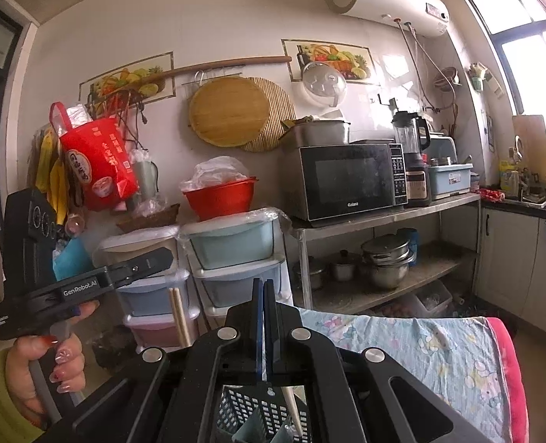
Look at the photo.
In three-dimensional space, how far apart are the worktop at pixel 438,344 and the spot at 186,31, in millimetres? Roughly 1644 millimetres in a straight line.
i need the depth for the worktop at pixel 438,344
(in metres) It's about 0.390 metres away.
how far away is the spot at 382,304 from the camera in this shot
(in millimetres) Roughly 979 millimetres from the viewpoint.
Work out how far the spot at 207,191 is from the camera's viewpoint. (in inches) Maybe 30.4 inches.
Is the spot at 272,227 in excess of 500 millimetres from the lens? Yes
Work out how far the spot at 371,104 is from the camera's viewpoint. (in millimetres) 1172 millimetres from the camera.
